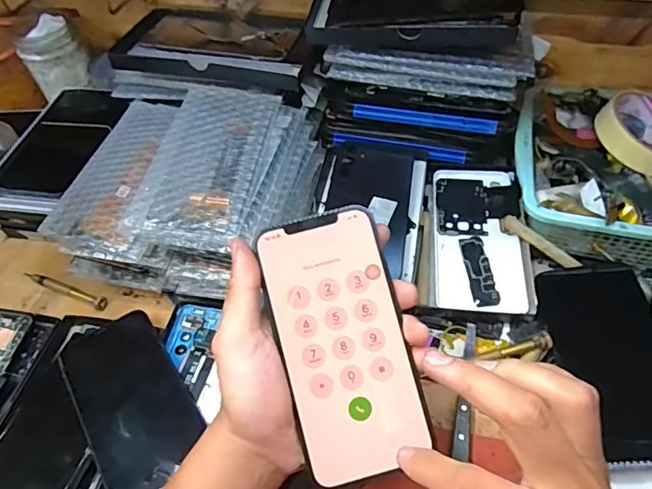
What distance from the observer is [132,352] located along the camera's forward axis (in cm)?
39.8

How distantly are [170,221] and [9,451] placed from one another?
0.678ft

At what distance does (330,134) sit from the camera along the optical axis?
528mm

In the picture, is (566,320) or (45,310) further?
(566,320)

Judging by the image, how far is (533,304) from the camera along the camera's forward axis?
405 millimetres

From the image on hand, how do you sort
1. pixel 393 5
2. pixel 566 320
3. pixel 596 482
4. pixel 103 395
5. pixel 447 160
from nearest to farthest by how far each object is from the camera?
1. pixel 596 482
2. pixel 103 395
3. pixel 393 5
4. pixel 447 160
5. pixel 566 320

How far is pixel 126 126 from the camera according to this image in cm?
46.2

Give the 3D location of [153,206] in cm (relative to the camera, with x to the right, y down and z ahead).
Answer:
(-13.2, -2.9, 37.3)

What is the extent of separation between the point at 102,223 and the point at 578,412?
0.361 metres

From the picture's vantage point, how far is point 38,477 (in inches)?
13.39

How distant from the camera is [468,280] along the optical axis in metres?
0.434

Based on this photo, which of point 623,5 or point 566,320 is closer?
point 623,5

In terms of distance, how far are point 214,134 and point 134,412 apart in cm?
23.5

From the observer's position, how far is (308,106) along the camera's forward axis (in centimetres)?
52.7

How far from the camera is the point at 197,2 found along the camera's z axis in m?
0.530

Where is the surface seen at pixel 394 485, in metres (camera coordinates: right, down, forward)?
(0.048, 0.170, 0.344)

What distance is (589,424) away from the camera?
227 mm

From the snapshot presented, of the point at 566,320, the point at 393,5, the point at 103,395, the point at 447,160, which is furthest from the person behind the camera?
the point at 566,320

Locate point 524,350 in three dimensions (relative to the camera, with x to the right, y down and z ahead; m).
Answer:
(0.159, 0.085, 0.391)

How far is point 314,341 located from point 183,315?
0.601 ft

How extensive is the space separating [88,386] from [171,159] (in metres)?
0.192

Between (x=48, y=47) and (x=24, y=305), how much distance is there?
288mm

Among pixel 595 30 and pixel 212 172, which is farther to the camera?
pixel 595 30
